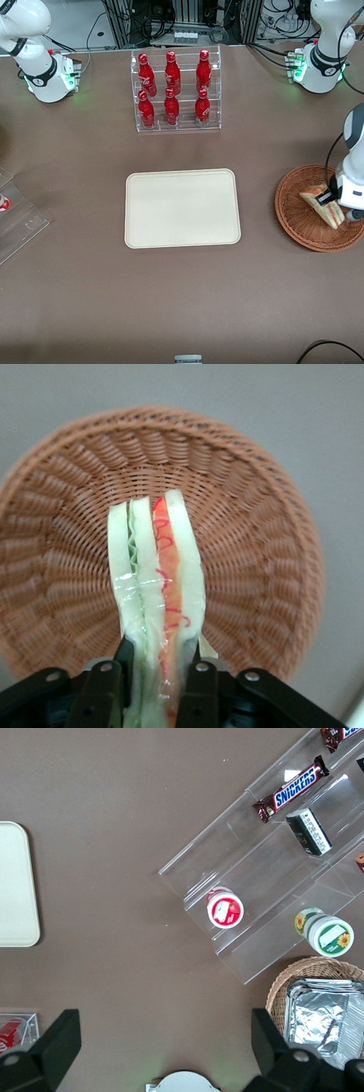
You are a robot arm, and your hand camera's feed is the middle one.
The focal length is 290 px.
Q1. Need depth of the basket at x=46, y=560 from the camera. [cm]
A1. 28.8

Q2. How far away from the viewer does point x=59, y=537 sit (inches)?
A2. 11.2

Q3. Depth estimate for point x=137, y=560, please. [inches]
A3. 5.9

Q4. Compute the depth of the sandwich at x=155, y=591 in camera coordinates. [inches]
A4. 5.6

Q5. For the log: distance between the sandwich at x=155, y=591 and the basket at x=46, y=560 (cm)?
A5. 18.8

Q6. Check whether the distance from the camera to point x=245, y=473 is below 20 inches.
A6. Yes.

